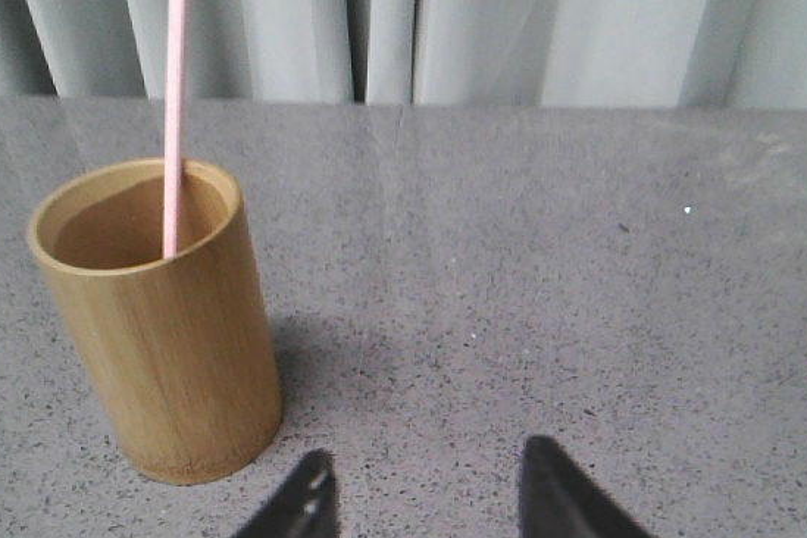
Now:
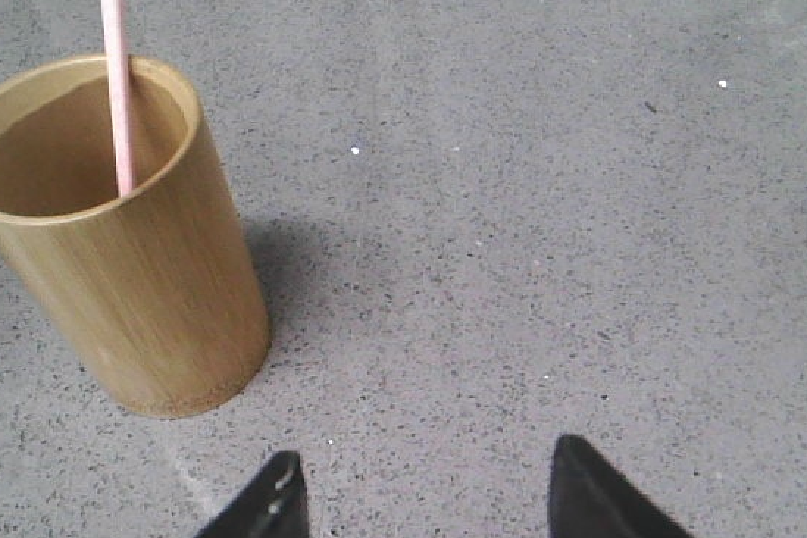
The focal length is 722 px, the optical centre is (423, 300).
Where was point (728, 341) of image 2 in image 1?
[704, 418]
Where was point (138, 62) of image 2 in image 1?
[190, 163]
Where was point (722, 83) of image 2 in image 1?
[686, 209]
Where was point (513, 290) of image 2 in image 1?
[506, 374]
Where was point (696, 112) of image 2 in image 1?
[664, 232]
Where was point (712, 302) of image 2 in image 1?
[687, 385]
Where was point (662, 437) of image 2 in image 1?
[647, 501]
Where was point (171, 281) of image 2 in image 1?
[204, 335]
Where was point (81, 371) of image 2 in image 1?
[106, 443]
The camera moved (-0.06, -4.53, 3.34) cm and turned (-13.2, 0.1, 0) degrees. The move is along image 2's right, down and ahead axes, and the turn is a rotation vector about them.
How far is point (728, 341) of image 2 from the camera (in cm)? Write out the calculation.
Match in image 1: (704, 418)
Lens distortion: small
With the camera's turn undone = (704, 418) rotated by (13.2, -0.1, 0) degrees = (700, 251)
Parallax in y = 251 - 341 = -90 px
Pixels from centre = 251 - 300 = -49 px
Depth = (focal length * move down - pixels from centre * move ahead) / parallax = (722 * (-4.53) - (-49) * 3.34) / (-90) = (-3270.66 - (-163.66)) / (-90) = -3107 / (-90) = 34.5 cm
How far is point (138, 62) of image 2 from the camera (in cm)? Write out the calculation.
Match in image 1: (190, 163)
Lens distortion: small
With the camera's turn undone = (190, 163) rotated by (13.2, -0.1, 0) degrees = (171, -21)
Parallax in y = -21 - 62 = -83 px
Pixels from centre = -21 - 300 = -321 px
Depth = (focal length * move down - pixels from centre * move ahead) / parallax = (722 * (-4.53) - (-321) * 3.34) / (-83) = (-3270.66 - (-1072.14)) / (-83) = -2198.52 / (-83) = 26.5 cm
